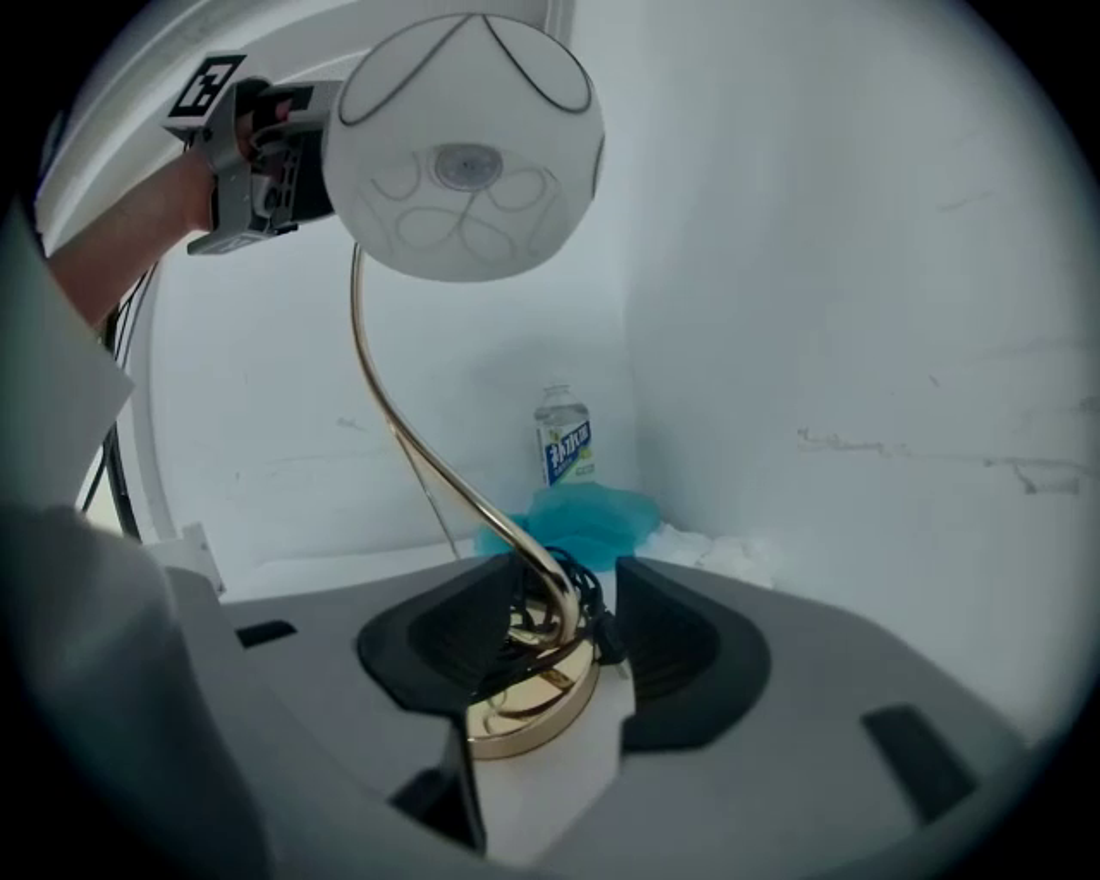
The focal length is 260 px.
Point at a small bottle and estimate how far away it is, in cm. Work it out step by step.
Location: (564, 439)
Edges: (539, 440), (592, 432)
Size in the image = √((592 − 539)² + (440 − 432)²) = 54 px
Actual size ≈ 6.1 cm
Depth = focal length × actual size ÷ size in the image = 260 × 6.1 ÷ 54 = 29.4 cm
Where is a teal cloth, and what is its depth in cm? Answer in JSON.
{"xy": [586, 514], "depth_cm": 25.0}
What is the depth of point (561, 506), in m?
0.260
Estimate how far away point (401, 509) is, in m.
0.305
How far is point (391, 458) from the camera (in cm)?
29.5
